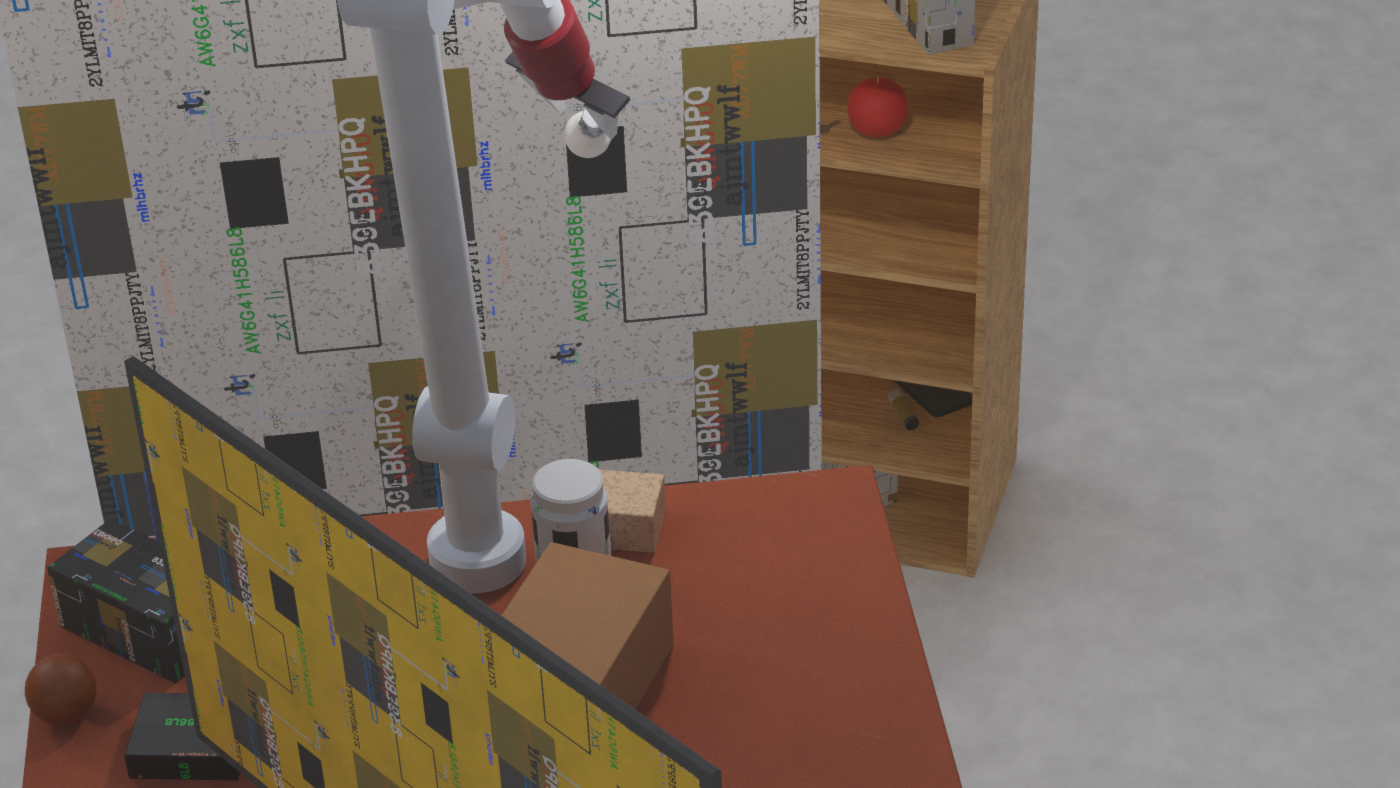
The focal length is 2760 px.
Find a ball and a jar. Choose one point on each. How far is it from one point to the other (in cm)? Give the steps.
Ball: pixel (60, 689), depth ≈ 219.3 cm
Jar: pixel (570, 507), depth ≈ 227.3 cm
Difference in the image plane ≈ 42.5 cm
Depth difference = 227.3 - 219.3 = 8.0 cm
Total distance = √(difference in the image plane² + depth difference²) = √(42.5² + 8.0²) = 43.2 cm
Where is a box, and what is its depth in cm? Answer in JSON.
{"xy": [119, 598], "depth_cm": 224.9}
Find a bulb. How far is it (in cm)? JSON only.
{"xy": [585, 136], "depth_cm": 252.8}
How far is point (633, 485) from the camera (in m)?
2.386
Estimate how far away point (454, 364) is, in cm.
220.3
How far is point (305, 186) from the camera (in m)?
2.643
